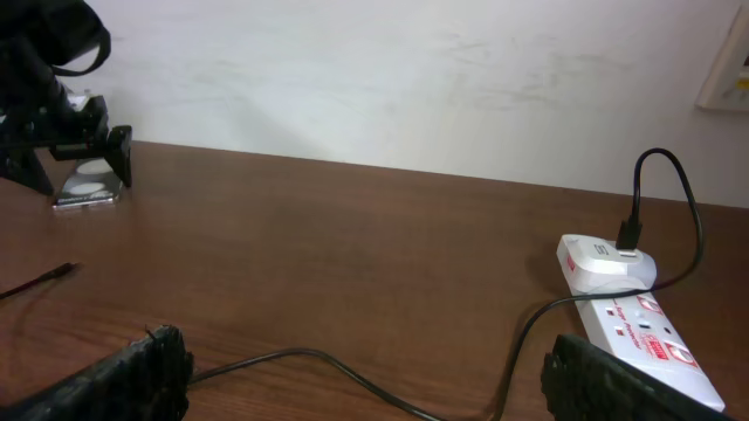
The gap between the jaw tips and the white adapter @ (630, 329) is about 29.8 cm.
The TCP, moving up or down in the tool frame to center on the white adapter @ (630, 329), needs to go 14.1 cm down.
